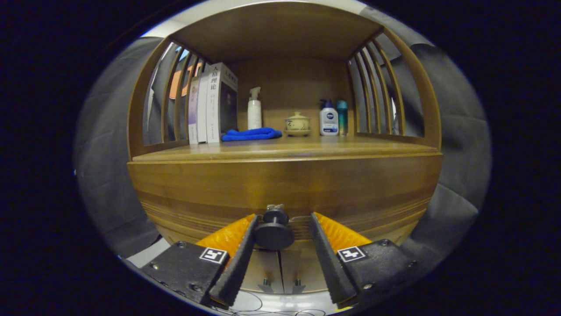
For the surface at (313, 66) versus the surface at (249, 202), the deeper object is the surface at (313, 66).
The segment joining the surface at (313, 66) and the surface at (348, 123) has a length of 0.285 m.
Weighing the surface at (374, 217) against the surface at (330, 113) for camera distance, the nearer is the surface at (374, 217).
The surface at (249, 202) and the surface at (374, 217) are 0.160 m apart.
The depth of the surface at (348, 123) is 0.456 m.
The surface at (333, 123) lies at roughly 0.424 m from the camera.
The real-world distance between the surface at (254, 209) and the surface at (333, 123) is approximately 0.395 m.
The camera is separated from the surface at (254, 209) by 0.138 m.
